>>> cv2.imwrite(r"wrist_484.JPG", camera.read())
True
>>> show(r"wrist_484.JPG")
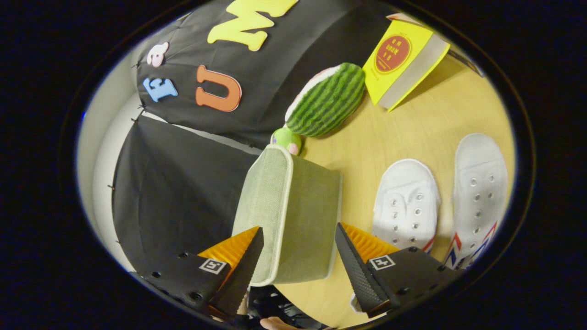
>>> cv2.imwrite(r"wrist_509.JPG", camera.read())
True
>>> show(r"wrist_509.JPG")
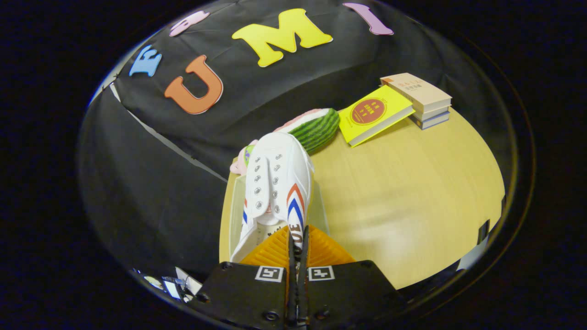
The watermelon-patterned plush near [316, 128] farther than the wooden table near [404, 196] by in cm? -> 15.7
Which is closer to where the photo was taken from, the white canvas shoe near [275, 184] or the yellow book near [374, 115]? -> white canvas shoe
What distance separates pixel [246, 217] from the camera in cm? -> 15.0
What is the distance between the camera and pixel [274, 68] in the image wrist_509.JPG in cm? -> 50.2
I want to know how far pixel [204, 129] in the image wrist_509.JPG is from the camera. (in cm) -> 69.6
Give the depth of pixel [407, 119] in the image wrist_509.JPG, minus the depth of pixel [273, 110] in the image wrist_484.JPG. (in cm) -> -26.8
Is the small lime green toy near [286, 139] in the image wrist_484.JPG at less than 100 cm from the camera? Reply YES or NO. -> YES
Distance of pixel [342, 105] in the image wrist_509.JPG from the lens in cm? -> 67.4
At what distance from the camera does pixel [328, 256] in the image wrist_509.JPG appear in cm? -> 8.3
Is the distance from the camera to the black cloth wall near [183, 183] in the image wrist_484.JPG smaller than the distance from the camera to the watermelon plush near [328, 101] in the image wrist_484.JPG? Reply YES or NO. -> NO
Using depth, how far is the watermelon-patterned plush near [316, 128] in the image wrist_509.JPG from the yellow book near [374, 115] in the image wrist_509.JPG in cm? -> 20.7
